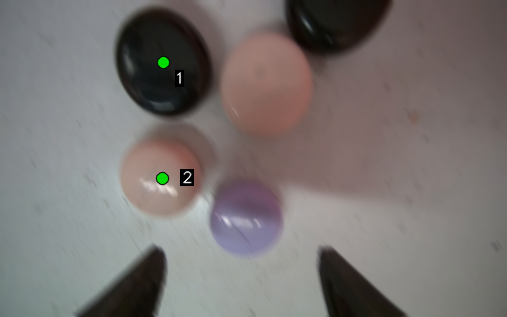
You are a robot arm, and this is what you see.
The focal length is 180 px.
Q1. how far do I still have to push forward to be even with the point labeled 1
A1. Around 1.5 in.

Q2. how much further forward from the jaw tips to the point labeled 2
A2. Around 1.0 in.

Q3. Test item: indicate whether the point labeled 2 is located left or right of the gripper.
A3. Left.

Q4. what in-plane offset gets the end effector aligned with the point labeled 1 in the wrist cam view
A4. 1.7 in left; 3.5 in up.

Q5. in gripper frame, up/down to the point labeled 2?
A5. 1.2 in up.

